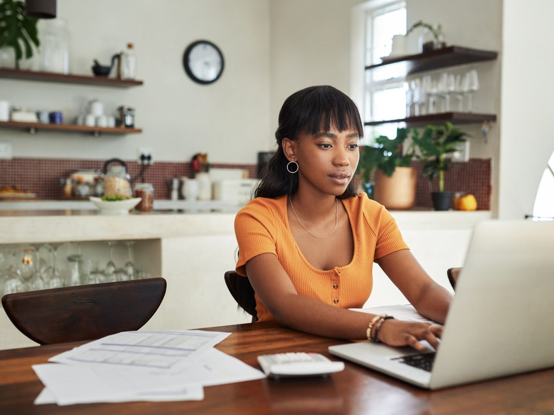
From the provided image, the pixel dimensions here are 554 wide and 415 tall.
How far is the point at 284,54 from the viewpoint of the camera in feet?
19.2

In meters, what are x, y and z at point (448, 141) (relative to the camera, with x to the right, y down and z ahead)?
(1.03, -0.40, 3.57)

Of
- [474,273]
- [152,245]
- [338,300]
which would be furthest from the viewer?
[152,245]

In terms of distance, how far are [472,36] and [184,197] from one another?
2.86 metres

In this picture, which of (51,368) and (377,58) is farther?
(377,58)

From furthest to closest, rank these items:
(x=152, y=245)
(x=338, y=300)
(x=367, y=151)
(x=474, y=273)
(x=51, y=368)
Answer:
(x=367, y=151) → (x=152, y=245) → (x=338, y=300) → (x=51, y=368) → (x=474, y=273)

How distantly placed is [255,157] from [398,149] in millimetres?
2412

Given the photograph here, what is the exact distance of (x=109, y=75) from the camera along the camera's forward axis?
5142 millimetres

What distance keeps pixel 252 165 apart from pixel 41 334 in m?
4.73

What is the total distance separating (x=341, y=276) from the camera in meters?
1.49

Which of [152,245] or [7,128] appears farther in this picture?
[7,128]

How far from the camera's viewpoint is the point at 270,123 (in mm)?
6088

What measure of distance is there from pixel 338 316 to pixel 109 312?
59cm

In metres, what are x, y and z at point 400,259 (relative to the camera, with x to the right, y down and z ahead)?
(0.33, 0.14, 1.56)

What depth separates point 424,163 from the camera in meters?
3.91

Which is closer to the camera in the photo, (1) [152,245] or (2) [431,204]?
(1) [152,245]

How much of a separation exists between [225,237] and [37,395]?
75.8 inches

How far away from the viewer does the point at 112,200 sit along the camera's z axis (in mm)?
2711

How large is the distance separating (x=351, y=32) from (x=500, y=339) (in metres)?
4.40

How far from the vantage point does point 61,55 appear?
4930mm

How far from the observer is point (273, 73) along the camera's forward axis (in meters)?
6.06

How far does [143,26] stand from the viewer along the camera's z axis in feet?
17.8

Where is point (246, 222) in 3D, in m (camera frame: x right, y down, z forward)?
(-0.08, 0.04, 1.48)
